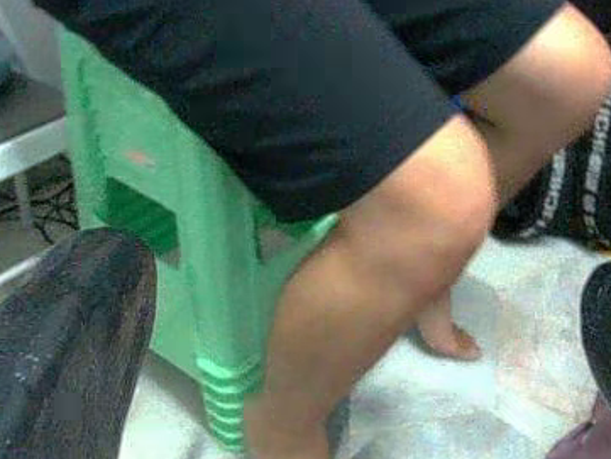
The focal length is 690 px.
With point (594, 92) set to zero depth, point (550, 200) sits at 50.3 cm.
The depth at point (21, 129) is 92.8 cm.
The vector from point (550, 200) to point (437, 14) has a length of 62.5 cm.
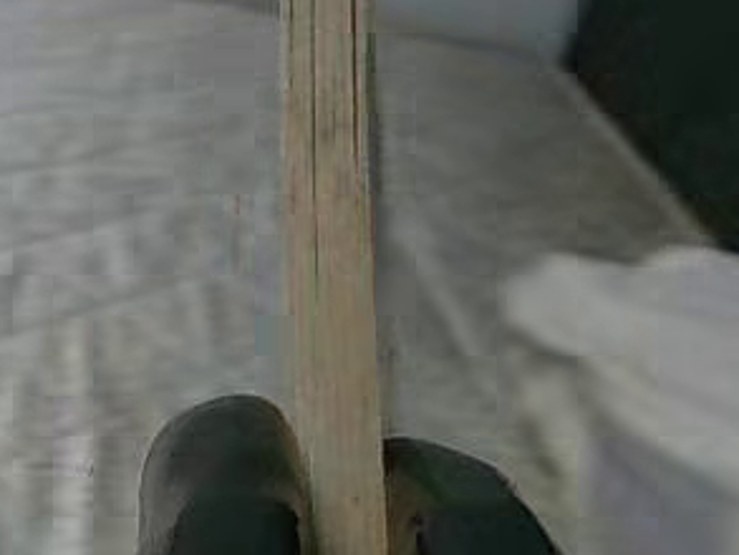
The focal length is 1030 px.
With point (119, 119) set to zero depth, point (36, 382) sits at -36.6 cm.
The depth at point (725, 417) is 54.7 cm.
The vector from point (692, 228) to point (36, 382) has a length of 72.0 cm.
